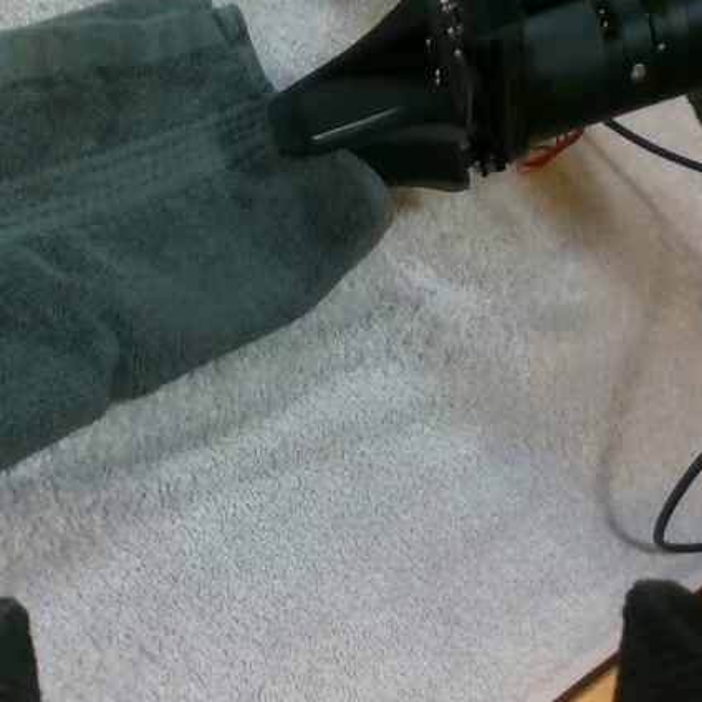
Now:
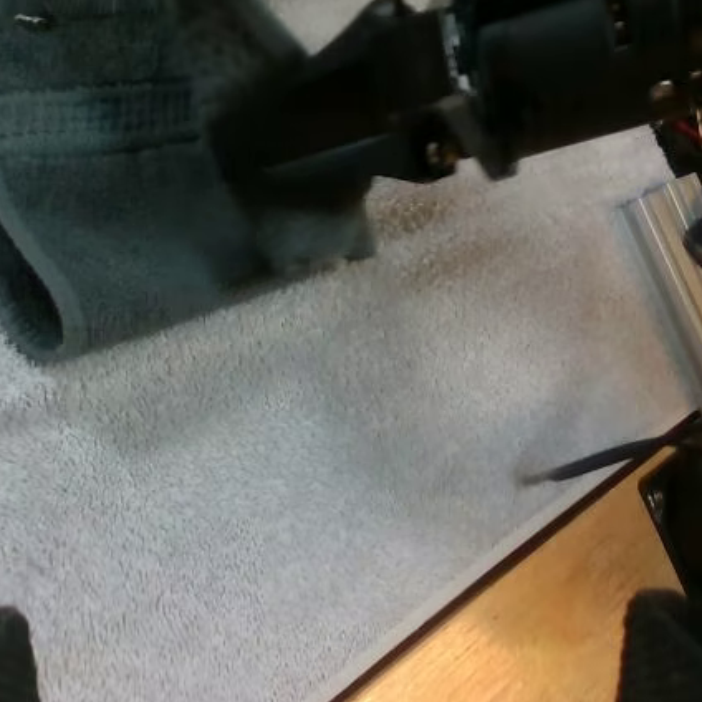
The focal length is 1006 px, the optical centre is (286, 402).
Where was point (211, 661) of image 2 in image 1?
out of view
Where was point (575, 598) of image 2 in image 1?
out of view
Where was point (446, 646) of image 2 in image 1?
out of view
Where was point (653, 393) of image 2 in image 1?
out of view
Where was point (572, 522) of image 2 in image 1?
hidden
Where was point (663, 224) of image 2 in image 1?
out of view
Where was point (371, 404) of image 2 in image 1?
[469, 501]
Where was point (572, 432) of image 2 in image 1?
[672, 533]
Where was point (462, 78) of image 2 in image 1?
moved
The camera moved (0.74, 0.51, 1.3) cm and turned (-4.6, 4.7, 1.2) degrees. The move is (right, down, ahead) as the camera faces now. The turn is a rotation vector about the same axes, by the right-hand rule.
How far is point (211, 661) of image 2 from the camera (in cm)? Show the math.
In image 1: out of view, so can't triangulate
Depth ≈ 34.4 cm
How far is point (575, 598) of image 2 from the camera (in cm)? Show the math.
In image 1: out of view, so can't triangulate
Depth ≈ 46.8 cm
